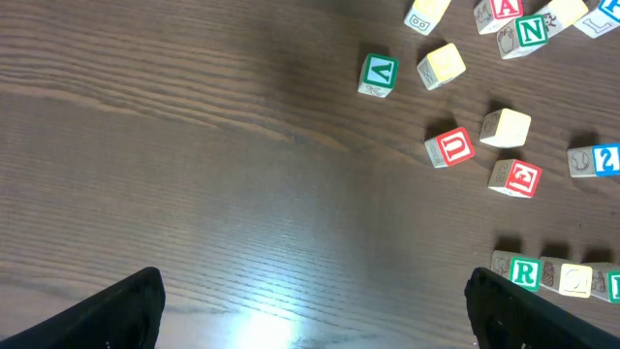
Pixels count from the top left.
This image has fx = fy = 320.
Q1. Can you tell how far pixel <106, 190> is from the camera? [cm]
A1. 31.8

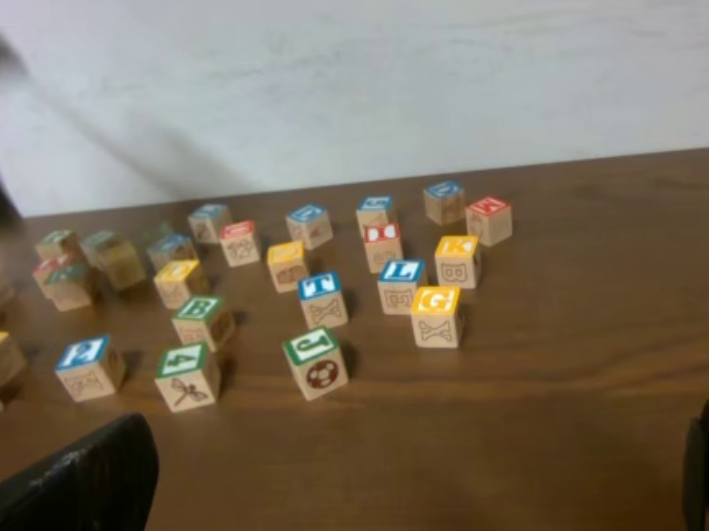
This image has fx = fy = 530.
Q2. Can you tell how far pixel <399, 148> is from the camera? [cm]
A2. 60.3

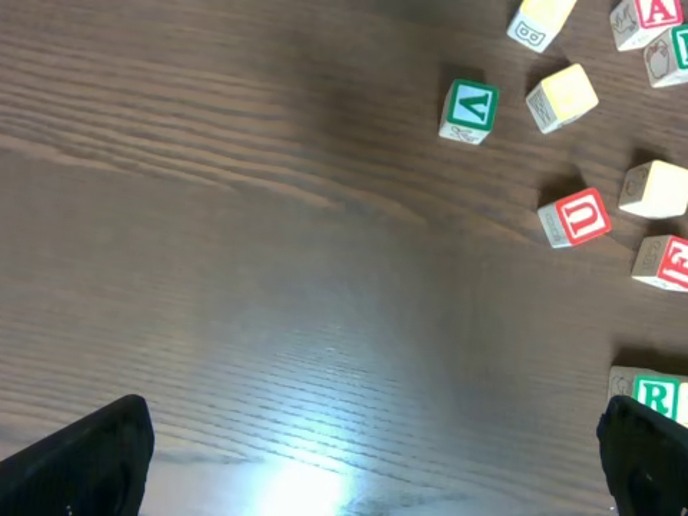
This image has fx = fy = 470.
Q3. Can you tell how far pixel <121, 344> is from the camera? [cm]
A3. 32.8

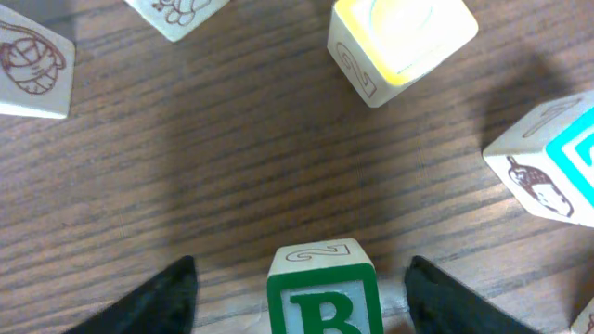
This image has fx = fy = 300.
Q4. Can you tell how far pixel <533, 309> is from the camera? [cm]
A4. 11.0

